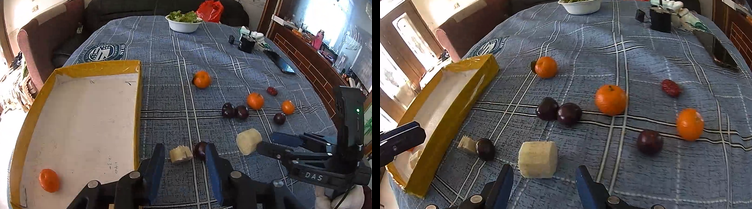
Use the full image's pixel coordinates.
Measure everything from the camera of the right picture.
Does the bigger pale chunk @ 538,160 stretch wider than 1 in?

yes

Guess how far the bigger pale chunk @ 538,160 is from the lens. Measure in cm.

14.4 cm

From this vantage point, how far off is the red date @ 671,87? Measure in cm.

15.4 cm

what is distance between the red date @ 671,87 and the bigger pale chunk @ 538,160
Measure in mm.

188 mm

